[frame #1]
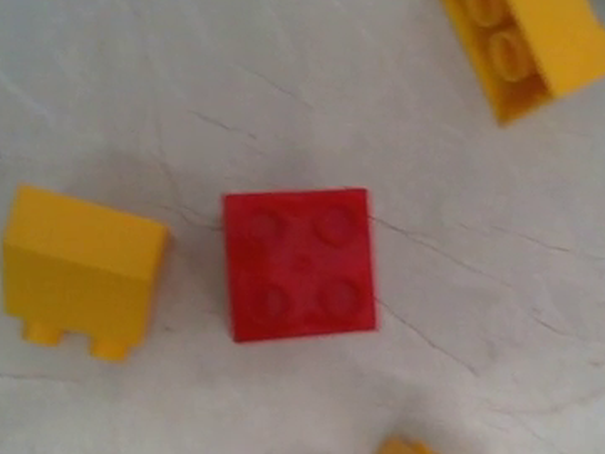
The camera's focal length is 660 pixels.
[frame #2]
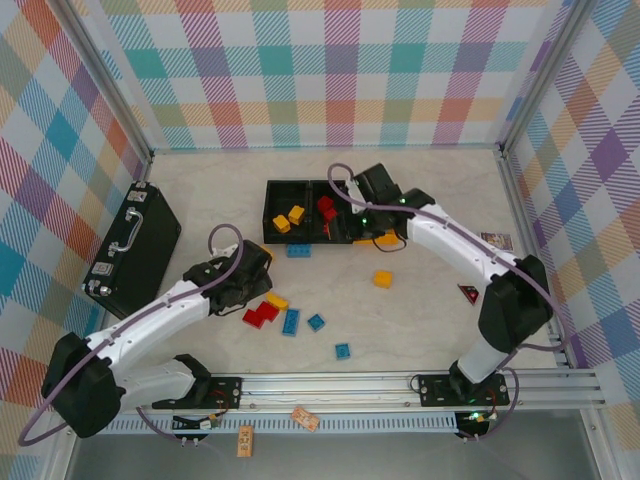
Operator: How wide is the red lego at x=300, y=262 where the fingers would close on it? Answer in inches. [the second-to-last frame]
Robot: about 1.2 inches
